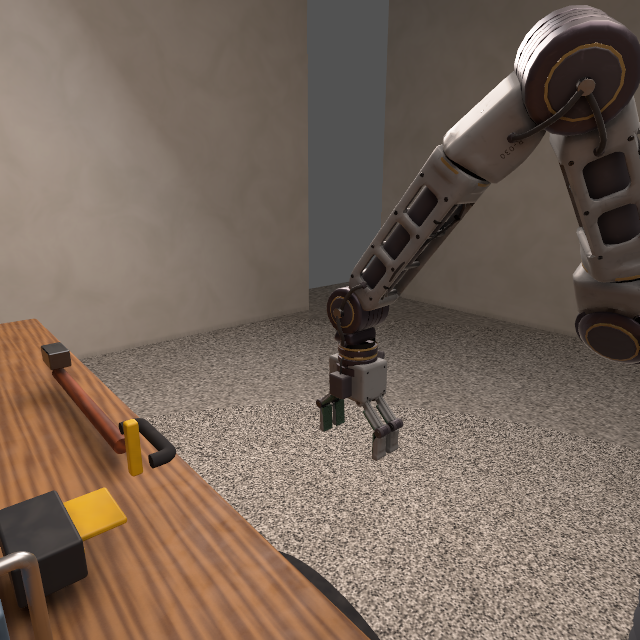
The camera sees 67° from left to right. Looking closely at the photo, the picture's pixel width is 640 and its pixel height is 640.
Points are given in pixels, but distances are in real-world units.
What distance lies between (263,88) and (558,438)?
142.59 inches

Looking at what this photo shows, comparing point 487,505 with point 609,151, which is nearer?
point 609,151

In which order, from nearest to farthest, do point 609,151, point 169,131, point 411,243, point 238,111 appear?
point 609,151
point 411,243
point 169,131
point 238,111

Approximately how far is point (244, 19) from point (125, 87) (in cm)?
122.3

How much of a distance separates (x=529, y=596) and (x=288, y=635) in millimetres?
1367

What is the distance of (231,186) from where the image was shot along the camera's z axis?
4243mm

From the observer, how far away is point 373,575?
1.685 meters

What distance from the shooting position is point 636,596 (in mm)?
1601

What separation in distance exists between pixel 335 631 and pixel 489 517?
5.261 ft

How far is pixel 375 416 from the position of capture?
0.742m

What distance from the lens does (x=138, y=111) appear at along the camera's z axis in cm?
361.1

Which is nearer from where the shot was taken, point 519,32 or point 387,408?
point 387,408

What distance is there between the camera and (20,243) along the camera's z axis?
3.298 metres

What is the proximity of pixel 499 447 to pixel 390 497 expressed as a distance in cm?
74.7

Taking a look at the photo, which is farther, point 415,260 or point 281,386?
point 281,386

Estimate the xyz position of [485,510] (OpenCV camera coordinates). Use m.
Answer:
(0.695, 0.800, 2.017)

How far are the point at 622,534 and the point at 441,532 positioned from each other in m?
0.706

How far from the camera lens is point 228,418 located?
9.168ft

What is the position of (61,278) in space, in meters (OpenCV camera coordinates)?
(-1.889, -0.303, 3.511)

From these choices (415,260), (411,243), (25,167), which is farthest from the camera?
(25,167)

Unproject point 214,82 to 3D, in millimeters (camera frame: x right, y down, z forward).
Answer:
(-866, -1949, 3943)

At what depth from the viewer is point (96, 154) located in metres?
3.487

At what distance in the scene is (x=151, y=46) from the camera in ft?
11.723
